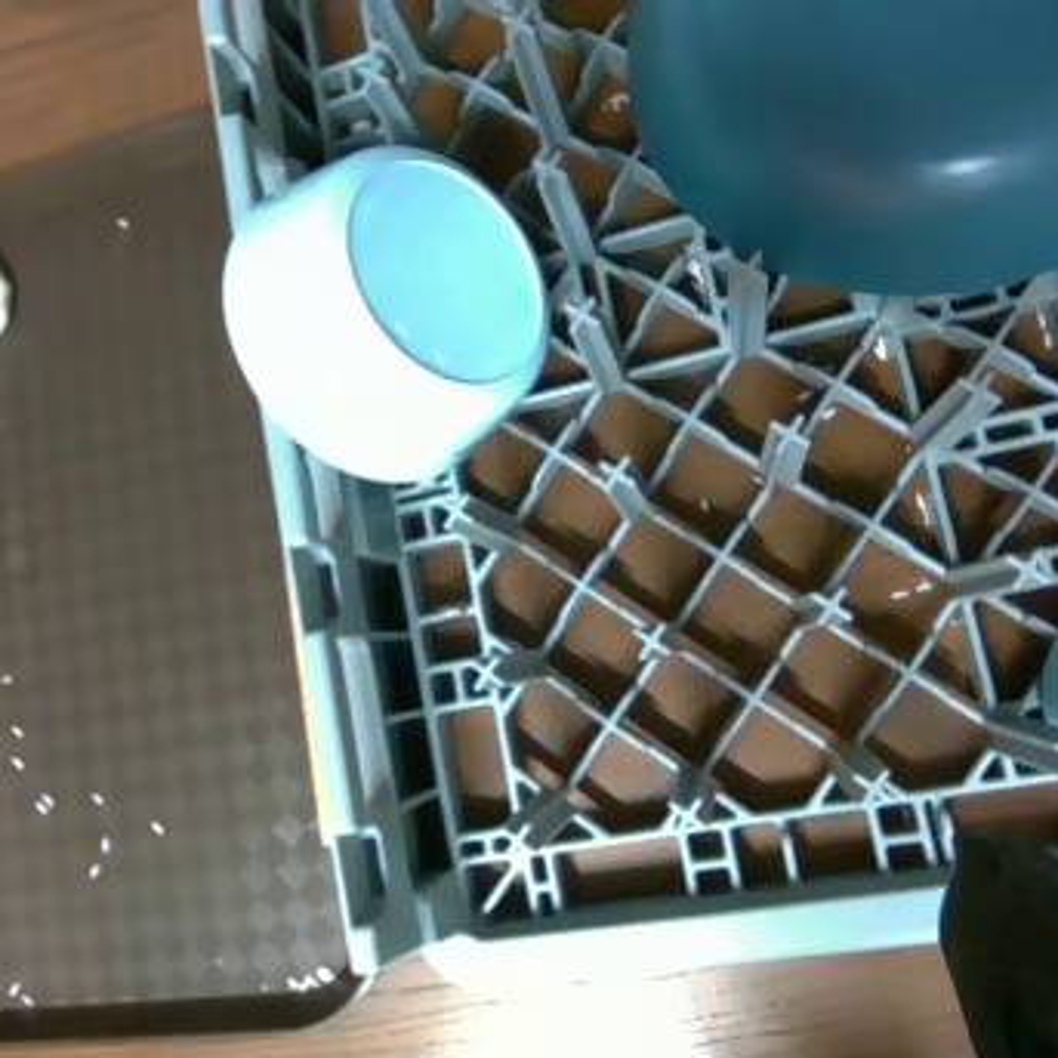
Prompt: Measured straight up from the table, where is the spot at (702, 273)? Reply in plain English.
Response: Measured up from the table, the spot at (702, 273) is at 0.7 inches.

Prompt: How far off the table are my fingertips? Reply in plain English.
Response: The fingertips are 12.3 inches off the table.

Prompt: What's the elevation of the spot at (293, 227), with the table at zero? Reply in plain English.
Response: Relative to the table, the height of the spot at (293, 227) is 4.8 inches.

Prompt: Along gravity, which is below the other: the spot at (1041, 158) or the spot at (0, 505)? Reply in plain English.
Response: Of the spot at (1041, 158) and the spot at (0, 505), the spot at (0, 505) is lower.

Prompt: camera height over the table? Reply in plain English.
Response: The lens's height over the table is 16.0 inches.

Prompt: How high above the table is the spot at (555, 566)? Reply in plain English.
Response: Measured up from the table, the spot at (555, 566) is at 0.6 inches.

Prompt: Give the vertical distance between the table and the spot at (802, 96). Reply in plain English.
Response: Relative to the table, the height of the spot at (802, 96) is 4.3 inches.

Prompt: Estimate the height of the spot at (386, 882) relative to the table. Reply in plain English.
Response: Measured up from the table, the spot at (386, 882) is at 3.2 inches.

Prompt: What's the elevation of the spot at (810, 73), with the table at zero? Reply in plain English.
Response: The spot at (810, 73) is 4.3 inches above the table.

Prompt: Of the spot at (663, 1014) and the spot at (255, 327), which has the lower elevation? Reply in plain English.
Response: Of the spot at (663, 1014) and the spot at (255, 327), the spot at (663, 1014) is lower.

